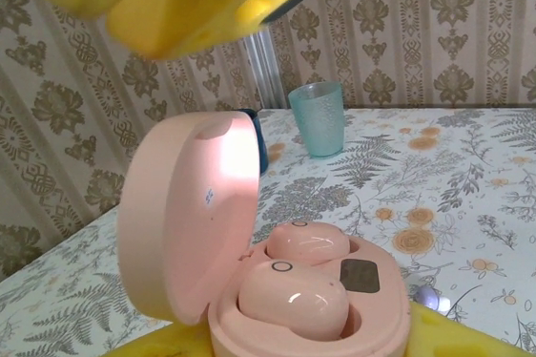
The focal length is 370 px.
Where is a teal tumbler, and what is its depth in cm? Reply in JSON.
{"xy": [317, 103], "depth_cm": 50.7}
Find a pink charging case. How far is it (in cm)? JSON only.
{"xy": [187, 209], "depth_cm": 7.1}
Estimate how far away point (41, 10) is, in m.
0.479
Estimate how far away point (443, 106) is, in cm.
68.9
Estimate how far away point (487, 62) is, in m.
0.610
